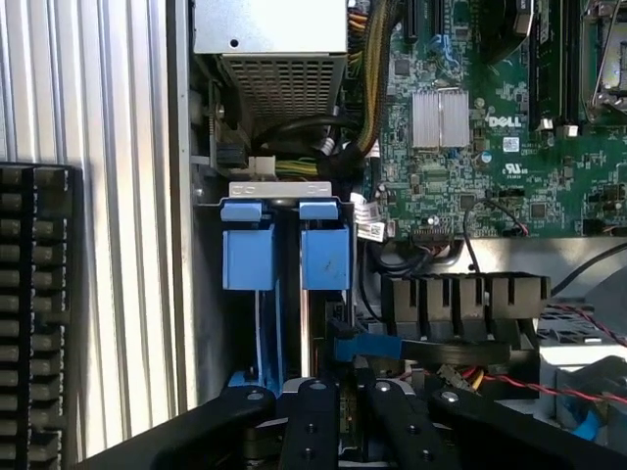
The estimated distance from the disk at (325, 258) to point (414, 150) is 17.4 cm.
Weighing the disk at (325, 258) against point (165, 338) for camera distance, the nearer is the disk at (325, 258).
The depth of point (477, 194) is 30.8 cm.
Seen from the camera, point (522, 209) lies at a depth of 31.0 cm.
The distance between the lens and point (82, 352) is 32.9 cm.
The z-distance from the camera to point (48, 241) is 29.4 cm.
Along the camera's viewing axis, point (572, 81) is 29.2 cm out.
